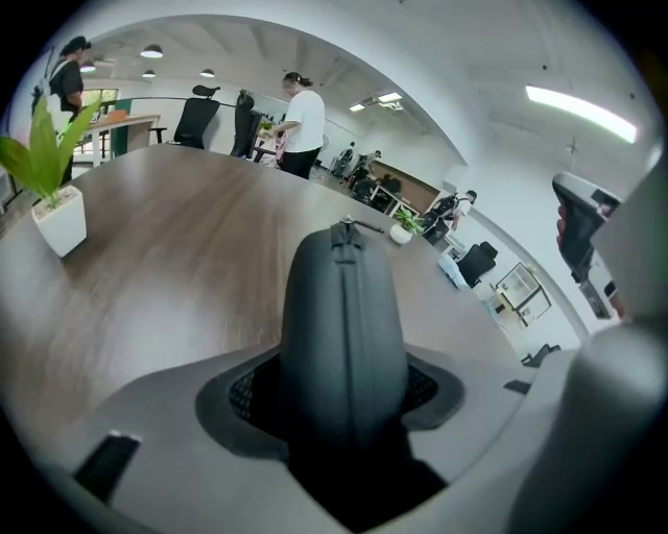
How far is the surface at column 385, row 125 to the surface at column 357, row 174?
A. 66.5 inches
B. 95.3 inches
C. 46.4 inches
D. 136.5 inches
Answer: B
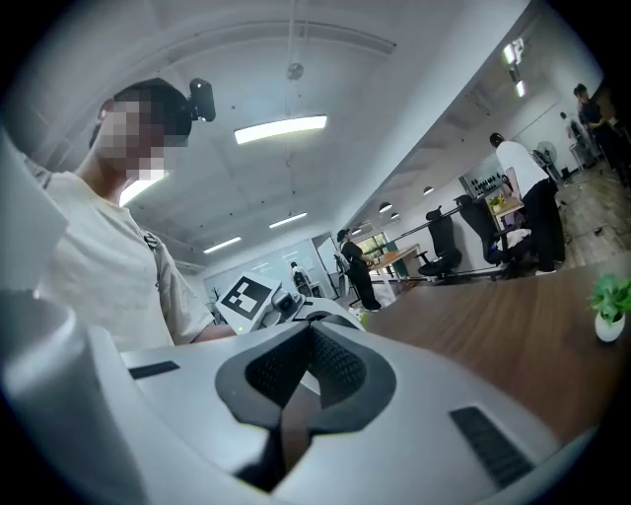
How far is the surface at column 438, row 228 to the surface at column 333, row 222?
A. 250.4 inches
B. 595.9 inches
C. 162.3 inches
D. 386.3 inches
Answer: C
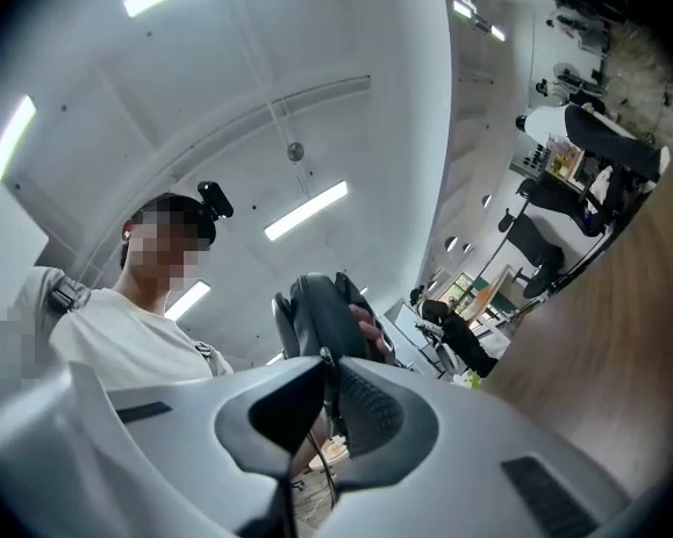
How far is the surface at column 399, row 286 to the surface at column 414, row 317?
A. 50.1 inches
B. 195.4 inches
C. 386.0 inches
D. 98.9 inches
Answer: D
